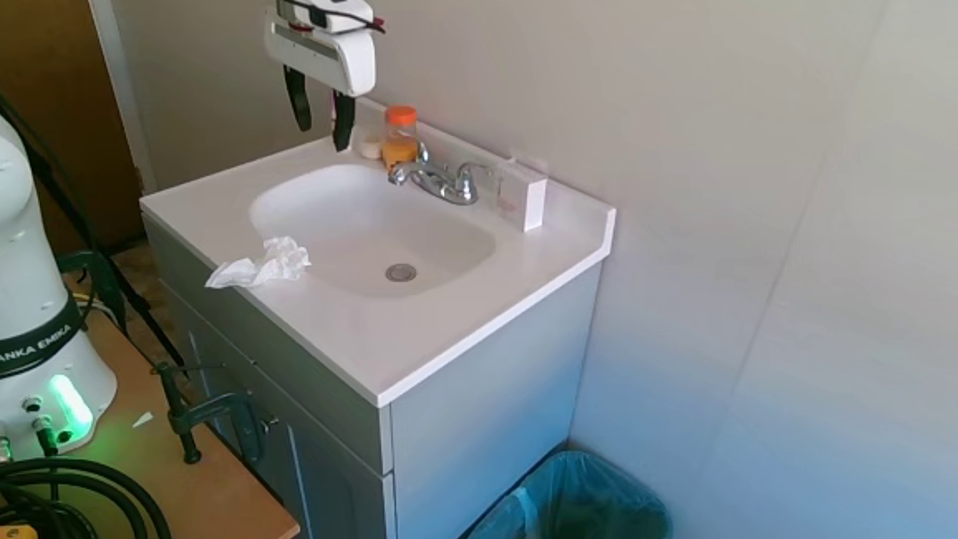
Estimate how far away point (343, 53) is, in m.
0.784
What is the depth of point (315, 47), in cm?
83.2
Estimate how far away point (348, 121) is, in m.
0.885
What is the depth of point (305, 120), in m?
0.947
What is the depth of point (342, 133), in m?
0.890
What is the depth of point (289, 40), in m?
0.863
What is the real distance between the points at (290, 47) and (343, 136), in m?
0.134
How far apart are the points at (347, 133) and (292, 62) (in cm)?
11.7
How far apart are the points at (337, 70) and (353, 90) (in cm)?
3.4
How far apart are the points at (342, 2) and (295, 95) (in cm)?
18.0
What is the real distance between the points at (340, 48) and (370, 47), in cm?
4.0
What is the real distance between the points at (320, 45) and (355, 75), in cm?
6.9
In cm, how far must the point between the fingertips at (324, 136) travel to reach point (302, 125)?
4.2
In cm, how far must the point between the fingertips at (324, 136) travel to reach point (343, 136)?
5.3
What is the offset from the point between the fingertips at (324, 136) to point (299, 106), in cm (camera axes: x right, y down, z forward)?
-3.4, -4.2, -0.5
